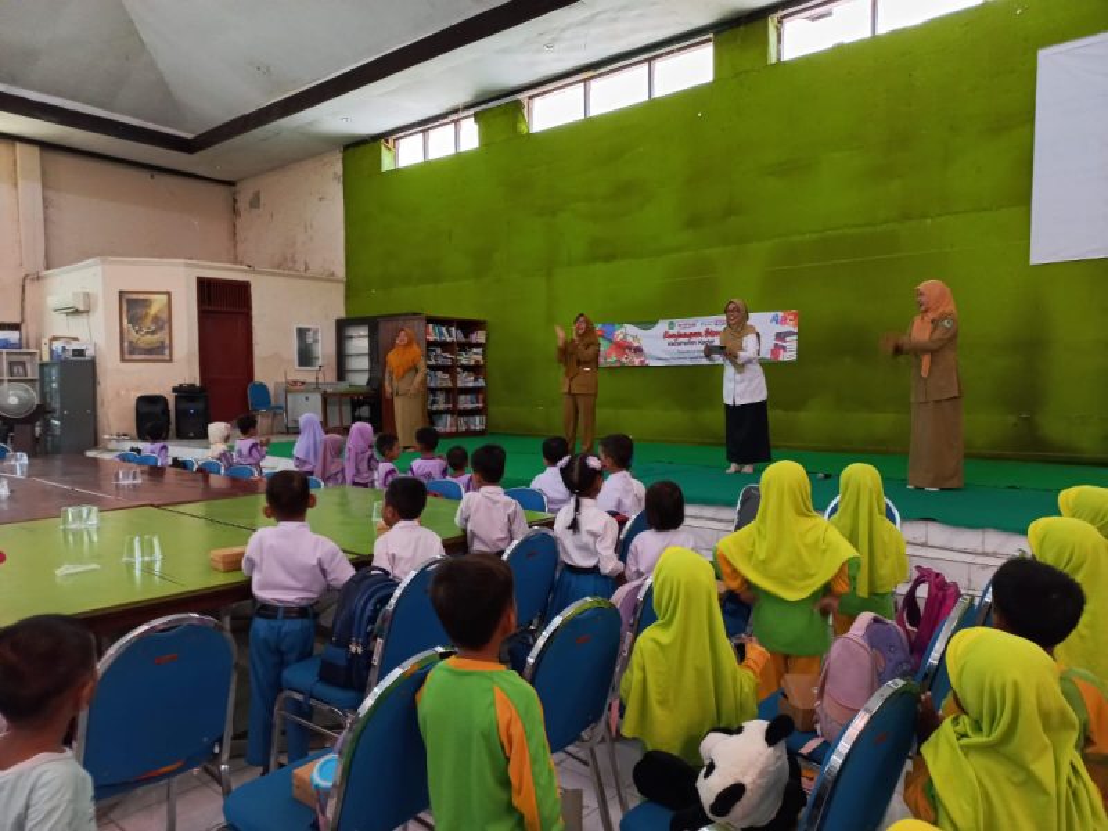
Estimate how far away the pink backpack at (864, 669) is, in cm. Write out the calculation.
Edge pixels: (815, 715), (907, 636)
Actual span: about 29.3 cm
Span in the image = sqrt((907 - 815)^2 + (715 - 636)^2) = 121 px
Focal length: about 730 px
Depth = focal length * actual span / span in the image = 730 * 29.3 / 121 = 176.8 cm
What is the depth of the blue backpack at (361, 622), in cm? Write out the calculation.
Edge pixels: (375, 567), (337, 687)
Actual span: about 35.9 cm
Span in the image = sqrt((375 - 337)^2 + (687 - 567)^2) = 126 px
Depth = focal length * actual span / span in the image = 730 * 35.9 / 126 = 208.0 cm
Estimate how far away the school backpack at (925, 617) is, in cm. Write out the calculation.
Edge pixels: (954, 582), (910, 654)
Actual span: about 26.2 cm
Span in the image = sqrt((954 - 910)^2 + (654 - 582)^2) = 84 px
Depth = focal length * actual span / span in the image = 730 * 26.2 / 84 = 227.7 cm
